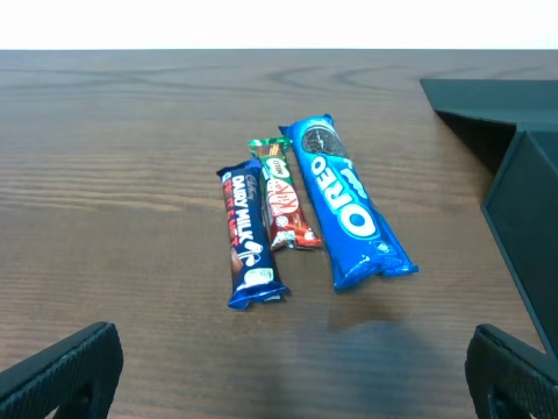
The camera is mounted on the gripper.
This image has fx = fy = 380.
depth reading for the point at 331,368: 22.8 centimeters.
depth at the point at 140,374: 22.9 centimeters.
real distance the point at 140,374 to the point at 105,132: 28.7 centimeters.
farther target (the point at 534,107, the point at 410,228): The point at 534,107.
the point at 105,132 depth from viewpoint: 42.1 centimeters.
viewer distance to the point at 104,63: 55.2 centimeters.
